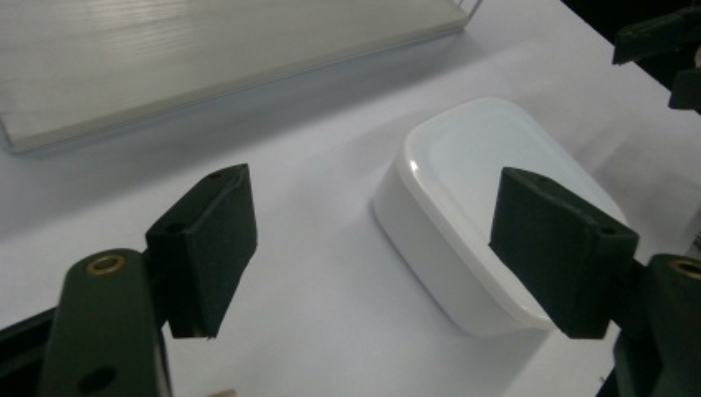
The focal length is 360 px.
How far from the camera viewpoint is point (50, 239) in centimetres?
17.3

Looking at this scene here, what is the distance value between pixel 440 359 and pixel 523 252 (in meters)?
0.131

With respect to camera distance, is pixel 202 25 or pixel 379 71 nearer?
pixel 202 25

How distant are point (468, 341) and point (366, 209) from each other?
101 mm

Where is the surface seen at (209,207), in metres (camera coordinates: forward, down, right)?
(0.080, 0.002, -0.031)

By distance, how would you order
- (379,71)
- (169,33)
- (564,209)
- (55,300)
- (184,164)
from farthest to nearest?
(379,71) > (169,33) > (184,164) > (55,300) > (564,209)

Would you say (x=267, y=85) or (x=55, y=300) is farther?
(x=267, y=85)

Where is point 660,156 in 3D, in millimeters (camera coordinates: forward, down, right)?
(379, -44, 333)

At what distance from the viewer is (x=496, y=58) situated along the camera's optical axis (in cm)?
37.5

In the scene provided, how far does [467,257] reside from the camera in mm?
167

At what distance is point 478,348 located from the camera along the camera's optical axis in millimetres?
211

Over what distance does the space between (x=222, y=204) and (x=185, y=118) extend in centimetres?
17.4

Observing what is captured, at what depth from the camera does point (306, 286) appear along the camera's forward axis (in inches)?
7.82

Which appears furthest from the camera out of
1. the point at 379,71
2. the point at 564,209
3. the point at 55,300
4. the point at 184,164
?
the point at 379,71

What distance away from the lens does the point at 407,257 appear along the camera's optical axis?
21.6cm

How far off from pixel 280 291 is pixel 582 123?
0.348 meters

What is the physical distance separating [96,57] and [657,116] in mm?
556

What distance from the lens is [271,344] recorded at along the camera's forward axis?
0.586 feet

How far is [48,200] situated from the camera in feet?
0.596

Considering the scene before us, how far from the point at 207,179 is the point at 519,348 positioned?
0.213m

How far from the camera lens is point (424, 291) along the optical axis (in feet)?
0.717

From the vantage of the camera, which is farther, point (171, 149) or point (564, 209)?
point (171, 149)

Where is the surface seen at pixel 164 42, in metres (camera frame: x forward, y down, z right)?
(0.240, -0.105, -0.125)
